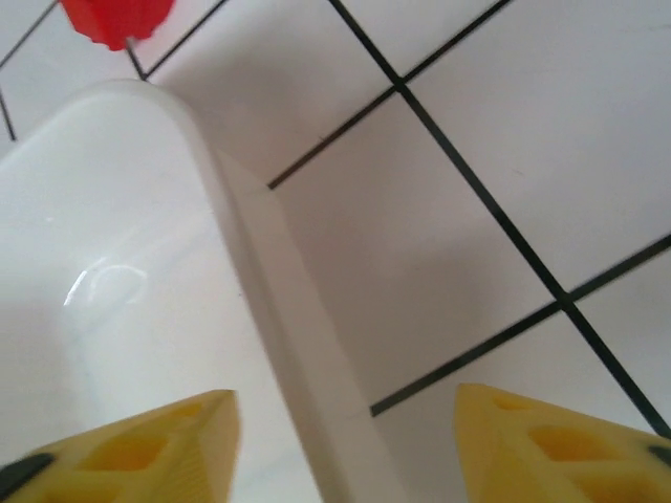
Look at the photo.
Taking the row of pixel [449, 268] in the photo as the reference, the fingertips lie below it.
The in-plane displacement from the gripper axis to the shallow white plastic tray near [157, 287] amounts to 9 centimeters left and 3 centimeters down.
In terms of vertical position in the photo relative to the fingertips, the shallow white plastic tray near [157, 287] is further up.
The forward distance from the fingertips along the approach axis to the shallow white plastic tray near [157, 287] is 10 centimeters.
